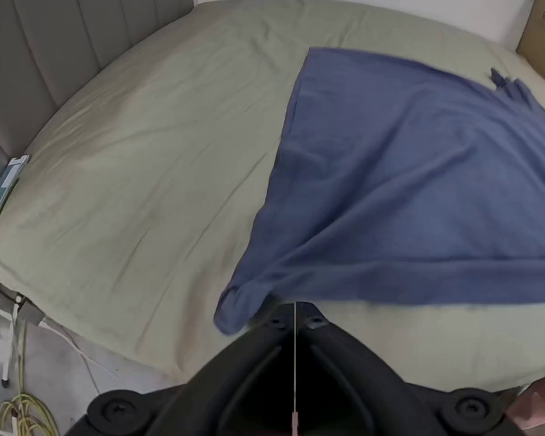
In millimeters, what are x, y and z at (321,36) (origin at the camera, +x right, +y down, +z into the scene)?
(104, -405, 472)

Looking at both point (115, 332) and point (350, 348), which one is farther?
point (115, 332)

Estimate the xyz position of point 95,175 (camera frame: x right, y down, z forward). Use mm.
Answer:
(-223, -49, 273)

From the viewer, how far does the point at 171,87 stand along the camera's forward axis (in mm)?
373

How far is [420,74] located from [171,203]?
0.46 m

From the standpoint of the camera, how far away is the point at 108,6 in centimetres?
41.3

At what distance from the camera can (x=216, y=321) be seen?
0.18m

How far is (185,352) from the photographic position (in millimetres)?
169

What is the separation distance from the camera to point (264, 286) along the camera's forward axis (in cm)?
18.5

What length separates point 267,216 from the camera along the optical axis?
226mm

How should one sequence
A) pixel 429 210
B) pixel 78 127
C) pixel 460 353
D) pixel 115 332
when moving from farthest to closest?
pixel 78 127 → pixel 429 210 → pixel 115 332 → pixel 460 353

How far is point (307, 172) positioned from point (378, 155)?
0.279 feet

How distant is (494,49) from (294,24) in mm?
795

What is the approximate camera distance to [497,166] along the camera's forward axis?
243 mm

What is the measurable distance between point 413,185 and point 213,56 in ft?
1.42

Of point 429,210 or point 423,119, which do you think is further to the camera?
point 423,119

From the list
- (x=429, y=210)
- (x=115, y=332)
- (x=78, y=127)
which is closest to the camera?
(x=115, y=332)

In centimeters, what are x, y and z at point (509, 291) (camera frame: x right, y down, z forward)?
(21.9, 7.5, 16.7)

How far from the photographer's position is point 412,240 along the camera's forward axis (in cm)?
20.4

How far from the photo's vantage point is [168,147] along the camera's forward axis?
28.8cm

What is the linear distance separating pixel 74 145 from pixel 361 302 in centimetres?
43.2

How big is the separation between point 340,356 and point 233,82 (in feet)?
1.29

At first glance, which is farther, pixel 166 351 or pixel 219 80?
pixel 219 80
